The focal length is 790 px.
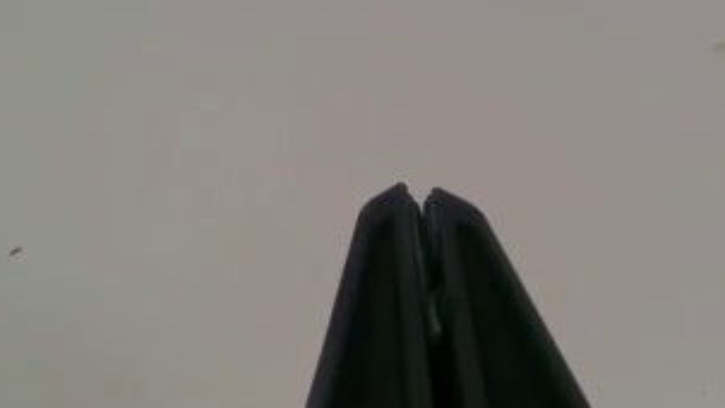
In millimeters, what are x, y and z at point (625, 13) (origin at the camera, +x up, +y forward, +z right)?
(128, 530, 175)

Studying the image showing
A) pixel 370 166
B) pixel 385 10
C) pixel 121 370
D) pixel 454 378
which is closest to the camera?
pixel 454 378

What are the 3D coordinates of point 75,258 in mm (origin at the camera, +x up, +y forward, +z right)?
(-26, 374, -138)

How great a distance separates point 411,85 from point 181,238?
17.2cm

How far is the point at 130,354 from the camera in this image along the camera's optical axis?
1.102 feet

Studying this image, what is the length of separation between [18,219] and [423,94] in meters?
0.232

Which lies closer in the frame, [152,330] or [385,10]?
[152,330]

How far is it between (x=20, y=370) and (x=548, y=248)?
0.245m

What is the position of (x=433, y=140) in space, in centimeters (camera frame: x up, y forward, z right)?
(3.5, 43.6, 3.8)

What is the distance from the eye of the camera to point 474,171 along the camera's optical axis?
1.368 ft

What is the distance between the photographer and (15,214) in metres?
0.395

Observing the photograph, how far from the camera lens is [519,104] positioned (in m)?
0.459

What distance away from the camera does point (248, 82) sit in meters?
0.475

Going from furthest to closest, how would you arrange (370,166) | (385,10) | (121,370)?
(385,10) → (370,166) → (121,370)

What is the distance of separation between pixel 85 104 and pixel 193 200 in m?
0.110

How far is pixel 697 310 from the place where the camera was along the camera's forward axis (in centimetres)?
35.0

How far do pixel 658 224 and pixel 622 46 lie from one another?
15.9cm

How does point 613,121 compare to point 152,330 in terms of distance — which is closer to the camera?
point 152,330

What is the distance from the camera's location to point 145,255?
0.375 metres

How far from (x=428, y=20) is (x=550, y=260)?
21.7cm

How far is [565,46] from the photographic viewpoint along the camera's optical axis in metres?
0.502

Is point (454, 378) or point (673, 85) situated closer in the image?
point (454, 378)

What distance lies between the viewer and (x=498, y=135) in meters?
0.439
